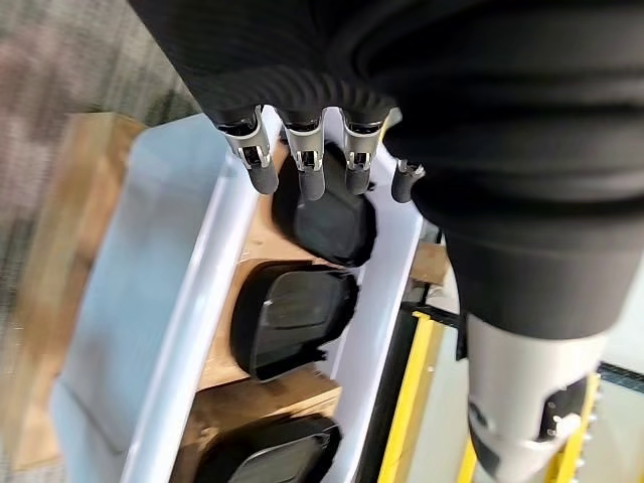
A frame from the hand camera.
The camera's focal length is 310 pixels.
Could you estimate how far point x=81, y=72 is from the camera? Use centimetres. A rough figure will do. approx. 54 centimetres
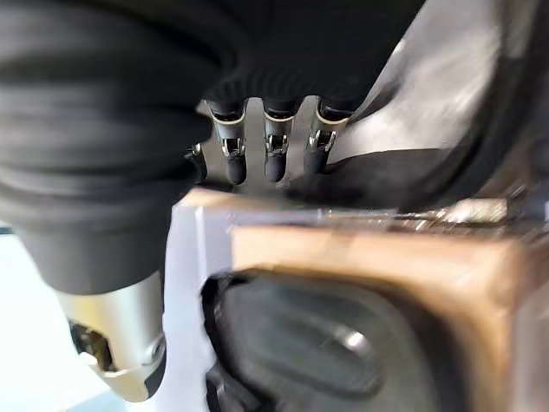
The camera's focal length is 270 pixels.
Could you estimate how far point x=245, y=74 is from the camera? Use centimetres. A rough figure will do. approx. 7 centimetres
